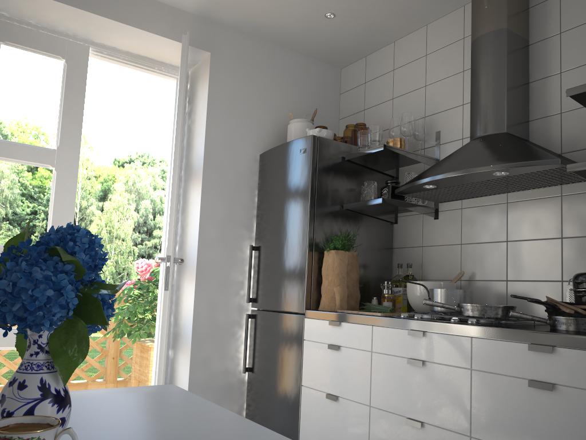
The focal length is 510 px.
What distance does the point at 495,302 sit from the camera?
8.24ft

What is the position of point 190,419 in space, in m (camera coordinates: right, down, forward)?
(-0.21, 0.36, 1.02)

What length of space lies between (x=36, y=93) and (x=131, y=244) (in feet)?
12.6

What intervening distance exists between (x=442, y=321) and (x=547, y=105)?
46.3 inches

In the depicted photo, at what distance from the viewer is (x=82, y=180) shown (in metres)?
11.4

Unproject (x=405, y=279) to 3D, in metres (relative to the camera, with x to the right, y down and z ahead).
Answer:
(0.63, 0.22, 2.84)

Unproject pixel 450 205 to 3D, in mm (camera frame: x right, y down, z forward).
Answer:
(866, -190, 2797)

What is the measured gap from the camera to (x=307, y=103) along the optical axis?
3536 mm

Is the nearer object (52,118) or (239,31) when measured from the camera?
(239,31)

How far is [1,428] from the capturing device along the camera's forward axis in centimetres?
60

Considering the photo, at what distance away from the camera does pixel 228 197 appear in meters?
3.14

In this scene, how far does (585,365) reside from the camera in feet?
4.99

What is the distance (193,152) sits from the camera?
10.5 ft

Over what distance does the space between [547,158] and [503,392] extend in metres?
0.91

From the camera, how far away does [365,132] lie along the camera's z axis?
287 centimetres

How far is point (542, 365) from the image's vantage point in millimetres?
1628

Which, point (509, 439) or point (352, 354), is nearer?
point (509, 439)

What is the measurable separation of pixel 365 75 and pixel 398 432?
2386mm

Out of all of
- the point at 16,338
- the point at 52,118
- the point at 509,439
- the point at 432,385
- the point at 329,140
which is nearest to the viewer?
the point at 16,338

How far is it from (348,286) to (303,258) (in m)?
0.29

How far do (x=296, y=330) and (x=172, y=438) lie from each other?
6.16 feet

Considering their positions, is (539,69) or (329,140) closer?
(539,69)

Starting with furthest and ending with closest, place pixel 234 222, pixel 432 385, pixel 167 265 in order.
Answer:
pixel 234 222
pixel 167 265
pixel 432 385
